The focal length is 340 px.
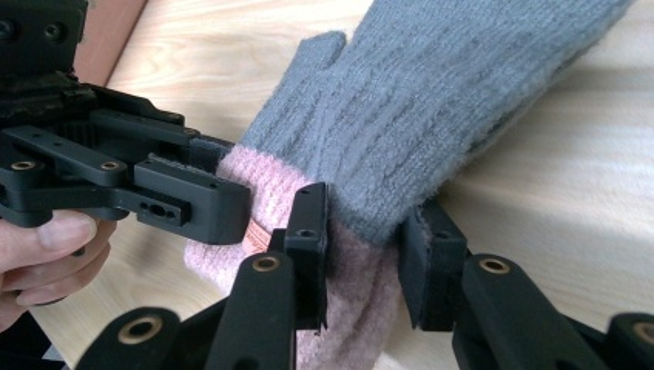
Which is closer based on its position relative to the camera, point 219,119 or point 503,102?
point 503,102

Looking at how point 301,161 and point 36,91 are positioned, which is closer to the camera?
point 301,161

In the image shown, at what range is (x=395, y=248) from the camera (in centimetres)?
9.4

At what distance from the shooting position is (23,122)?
129mm

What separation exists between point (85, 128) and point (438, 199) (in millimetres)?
155

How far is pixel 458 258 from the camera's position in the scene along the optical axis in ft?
0.23

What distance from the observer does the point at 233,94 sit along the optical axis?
0.23 m

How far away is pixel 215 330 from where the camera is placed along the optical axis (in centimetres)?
6.3

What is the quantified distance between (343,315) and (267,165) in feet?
0.19

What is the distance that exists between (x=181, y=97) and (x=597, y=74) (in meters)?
0.26

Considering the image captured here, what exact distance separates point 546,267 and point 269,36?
20.6 cm

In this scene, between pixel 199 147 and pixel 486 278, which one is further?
pixel 199 147

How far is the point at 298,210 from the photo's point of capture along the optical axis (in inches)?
3.30

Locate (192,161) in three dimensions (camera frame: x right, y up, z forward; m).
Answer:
(-0.062, 0.011, 0.154)

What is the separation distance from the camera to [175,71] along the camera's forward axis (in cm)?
28.4

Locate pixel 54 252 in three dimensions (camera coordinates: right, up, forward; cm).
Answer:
(-10.3, -2.6, 12.6)

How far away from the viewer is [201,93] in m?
0.25

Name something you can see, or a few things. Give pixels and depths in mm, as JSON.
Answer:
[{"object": "glove", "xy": [432, 100], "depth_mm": 92}]
